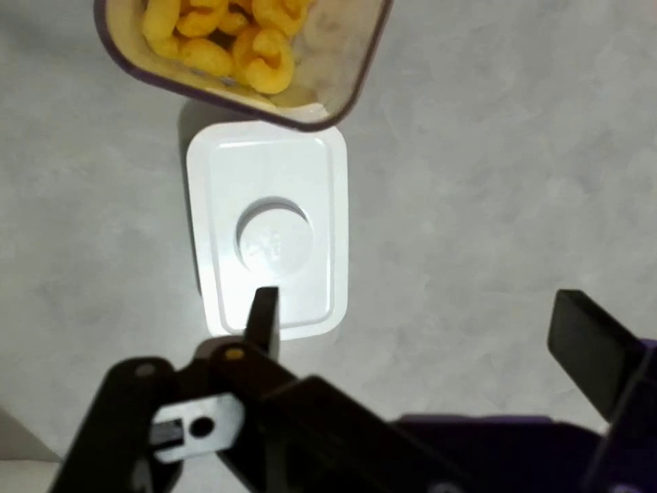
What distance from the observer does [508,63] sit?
0.380 meters

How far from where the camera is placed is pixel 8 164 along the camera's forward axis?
1.053 ft

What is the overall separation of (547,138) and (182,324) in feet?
1.078

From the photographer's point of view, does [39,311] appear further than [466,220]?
No

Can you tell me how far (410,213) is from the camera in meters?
0.404

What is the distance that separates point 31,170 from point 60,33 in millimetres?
88

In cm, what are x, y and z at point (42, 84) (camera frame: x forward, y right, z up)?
(31.0, -17.6, 10.0)

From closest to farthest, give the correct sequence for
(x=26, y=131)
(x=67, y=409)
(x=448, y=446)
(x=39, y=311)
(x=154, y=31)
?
(x=448, y=446) → (x=154, y=31) → (x=26, y=131) → (x=39, y=311) → (x=67, y=409)

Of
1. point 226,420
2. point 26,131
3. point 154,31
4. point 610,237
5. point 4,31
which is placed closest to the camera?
point 226,420

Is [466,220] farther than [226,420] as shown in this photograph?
Yes

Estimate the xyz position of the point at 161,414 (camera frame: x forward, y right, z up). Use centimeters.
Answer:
(10.0, -3.3, -3.4)

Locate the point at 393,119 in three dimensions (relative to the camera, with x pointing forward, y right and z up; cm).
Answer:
(37.3, 4.8, 9.4)

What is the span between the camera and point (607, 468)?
0.241 ft

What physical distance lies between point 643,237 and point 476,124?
0.216 m

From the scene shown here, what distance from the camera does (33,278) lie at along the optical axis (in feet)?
1.147

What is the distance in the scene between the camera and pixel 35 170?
0.326m

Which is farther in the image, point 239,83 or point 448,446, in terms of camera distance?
point 239,83

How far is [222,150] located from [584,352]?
0.254 meters

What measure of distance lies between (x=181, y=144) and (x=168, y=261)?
87mm

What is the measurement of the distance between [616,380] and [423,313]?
0.318 m

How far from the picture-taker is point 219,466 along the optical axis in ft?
1.473

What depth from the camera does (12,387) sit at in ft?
1.229

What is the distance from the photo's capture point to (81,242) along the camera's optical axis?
34.9cm
